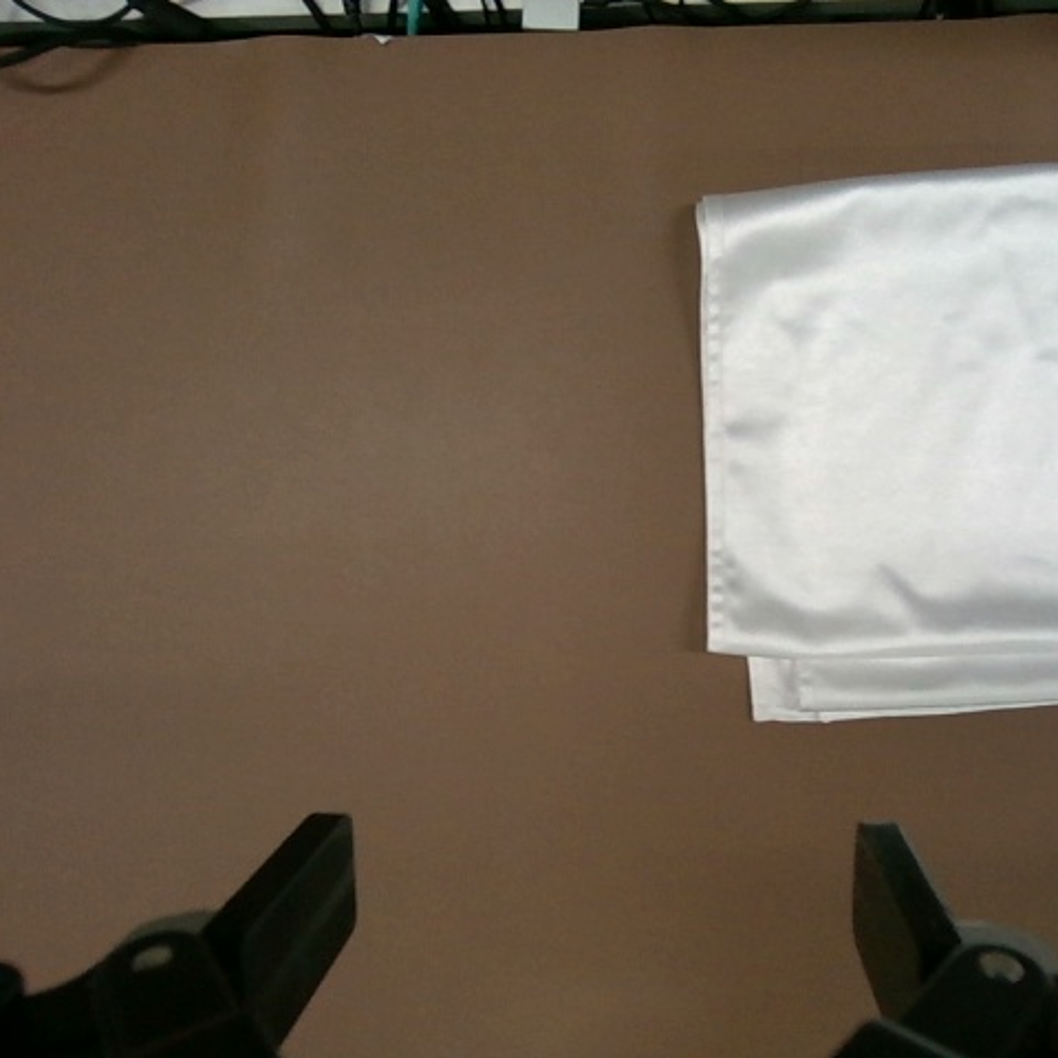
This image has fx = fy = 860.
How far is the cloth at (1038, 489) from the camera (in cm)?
57.6
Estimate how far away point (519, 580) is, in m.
0.59
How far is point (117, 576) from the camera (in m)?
0.60
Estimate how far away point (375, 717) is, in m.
0.60
